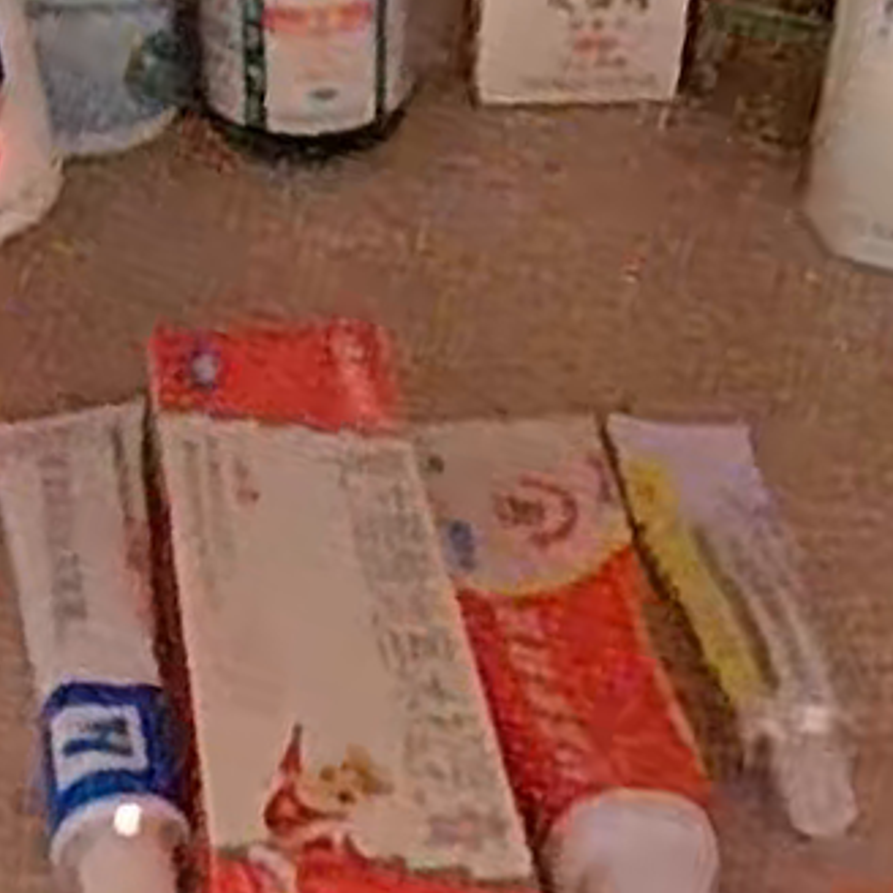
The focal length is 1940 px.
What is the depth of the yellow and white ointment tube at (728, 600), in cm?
30.5
